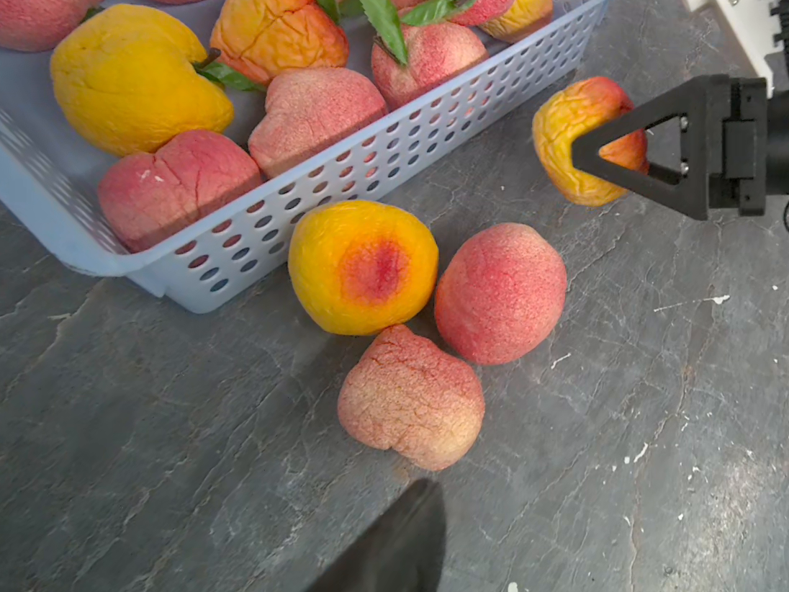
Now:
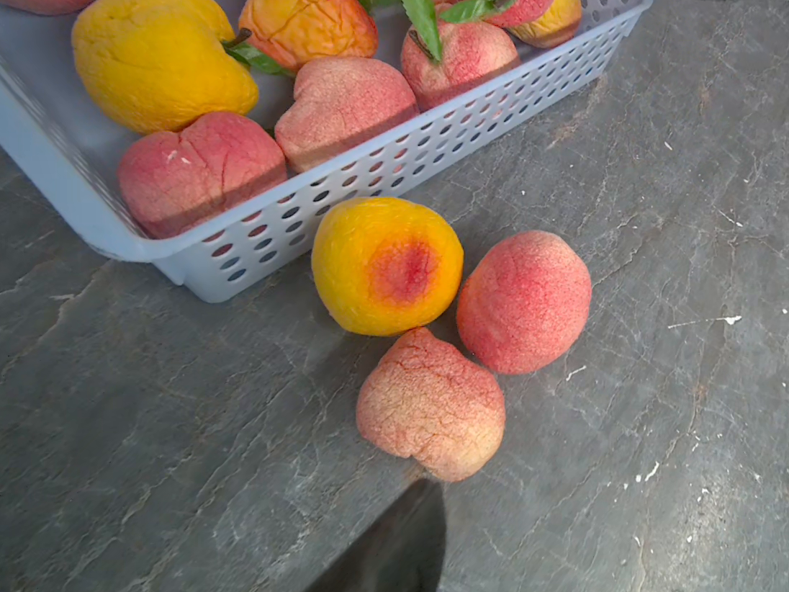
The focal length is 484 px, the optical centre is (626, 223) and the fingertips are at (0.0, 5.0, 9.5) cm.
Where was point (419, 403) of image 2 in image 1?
[394, 396]
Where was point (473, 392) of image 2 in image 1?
[447, 382]
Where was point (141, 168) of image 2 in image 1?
[117, 189]
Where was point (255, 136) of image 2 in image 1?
[226, 151]
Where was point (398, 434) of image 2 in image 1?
[375, 427]
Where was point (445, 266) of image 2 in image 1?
[416, 263]
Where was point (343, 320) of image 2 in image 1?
[321, 322]
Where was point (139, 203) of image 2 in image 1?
[118, 222]
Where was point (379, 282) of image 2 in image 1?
[350, 283]
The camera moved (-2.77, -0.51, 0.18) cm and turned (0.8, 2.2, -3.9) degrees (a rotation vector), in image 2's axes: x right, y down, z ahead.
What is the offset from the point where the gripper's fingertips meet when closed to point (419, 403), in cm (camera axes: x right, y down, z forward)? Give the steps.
Match in image 1: (394, 396)
Lens distortion: small
Without the rotation = (394, 396) rotated by (-0.8, -2.2, 3.9) degrees = (358, 390)
Parallax in x = 358 - 419 = -61 px
Pixels from centre = 358 - 626 = -268 px
Depth = (focal length × move right - pixels from centre × move ahead) / parallax = (484 × (-2.77) - (-268) × 0.18) / (-61) = (-1340.68 - (-48.24)) / (-61) = -1292.44 / (-61) = 21.2 cm
Right of the camera ≈ -9.0 cm
Down from the camera ≈ 7.3 cm
From the fingertips = (right, down, depth) - fingertips = (-9.0, 7.3, 21.2) - (0.0, 5.0, 9.5) = (-9.0, 2.3, 11.7) cm
Between the fingers? no
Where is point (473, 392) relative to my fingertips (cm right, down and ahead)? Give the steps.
Match in image 1: (447, 382)
Lens distortion: small
Without the rotation = (447, 382) rotated by (-0.8, -2.2, 3.9) degrees = (414, 379)
Parallax in x = 414 - 473 = -59 px
Pixels from centre = 414 - 626 = -212 px
Depth = (focal length × move right - pixels from centre × move ahead) / parallax = (484 × (-2.77) - (-212) × 0.18) / (-59) = (-1340.68 - (-38.16)) / (-59) = -1302.52 / (-59) = 22.1 cm
Right of the camera ≈ -7.0 cm
Down from the camera ≈ 7.2 cm
From the fingertips = (right, down, depth) - fingertips = (-7.0, 7.2, 22.1) - (0.0, 5.0, 9.5) = (-7.0, 2.2, 12.6) cm
Between the fingers? no
